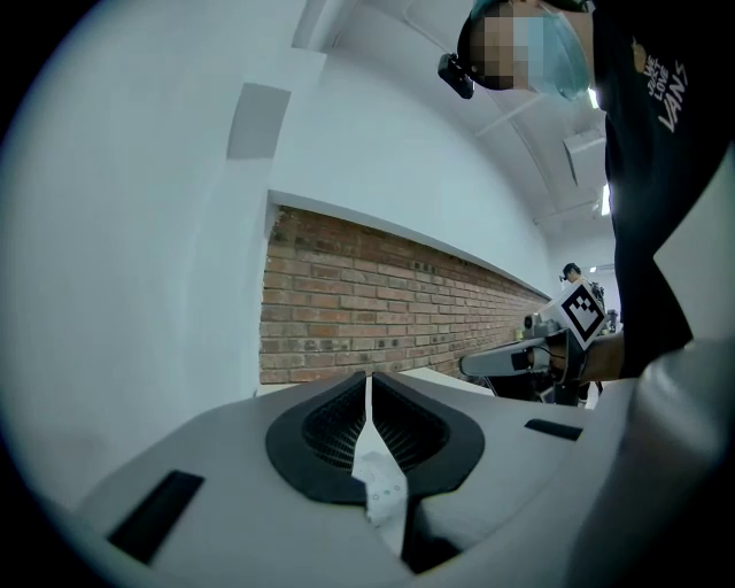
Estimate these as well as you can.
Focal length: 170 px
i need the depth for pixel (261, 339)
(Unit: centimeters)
Roughly 56 cm from the viewpoint.
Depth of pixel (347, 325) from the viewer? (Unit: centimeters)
It's roughly 73 cm from the lens.
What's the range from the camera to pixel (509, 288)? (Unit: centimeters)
Maybe 164 cm.
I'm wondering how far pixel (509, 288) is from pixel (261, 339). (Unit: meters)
They're about 2.26 m apart.
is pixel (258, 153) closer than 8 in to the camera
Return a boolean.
False
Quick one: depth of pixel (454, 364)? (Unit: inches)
42 in or so.
